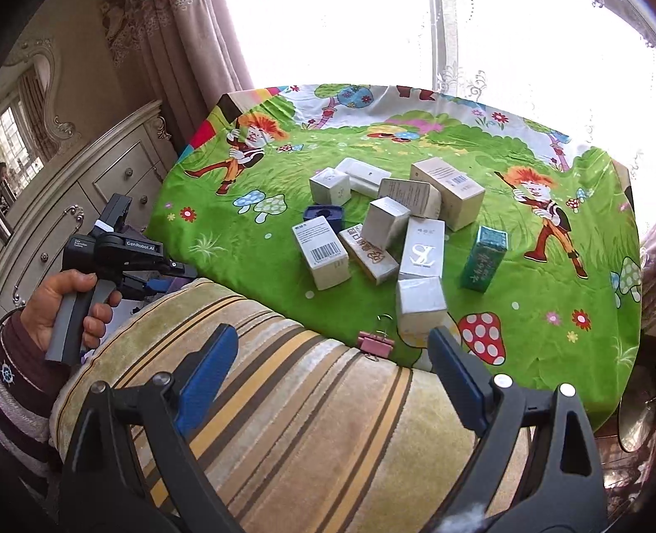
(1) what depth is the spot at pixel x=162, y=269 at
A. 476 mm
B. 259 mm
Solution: B
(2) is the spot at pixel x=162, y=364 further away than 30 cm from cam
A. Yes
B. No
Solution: B
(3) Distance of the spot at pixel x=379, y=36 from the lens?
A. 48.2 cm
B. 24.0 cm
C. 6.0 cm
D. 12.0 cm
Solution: A
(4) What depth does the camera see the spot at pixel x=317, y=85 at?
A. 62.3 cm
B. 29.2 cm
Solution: A
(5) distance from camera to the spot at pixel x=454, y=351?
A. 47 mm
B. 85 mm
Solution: B
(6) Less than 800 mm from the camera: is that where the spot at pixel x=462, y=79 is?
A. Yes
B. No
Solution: A
